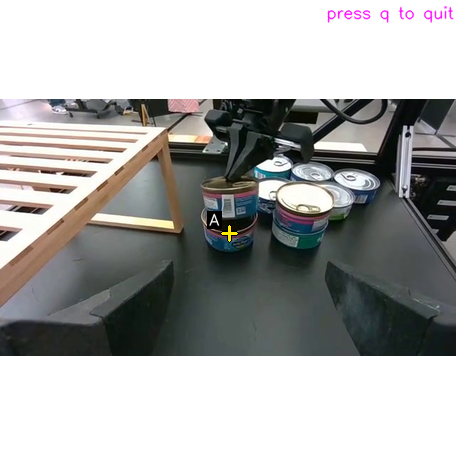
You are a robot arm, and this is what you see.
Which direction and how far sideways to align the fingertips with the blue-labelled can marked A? 0.5 inches left
